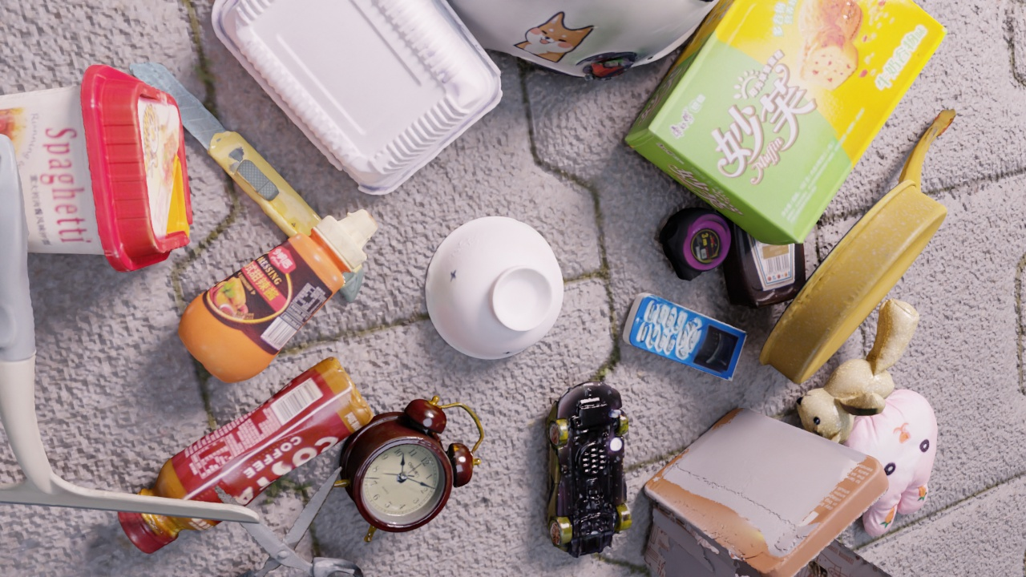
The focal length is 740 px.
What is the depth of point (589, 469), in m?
0.61
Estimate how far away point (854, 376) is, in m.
0.67
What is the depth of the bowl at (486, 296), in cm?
57.5
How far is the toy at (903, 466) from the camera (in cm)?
76.7
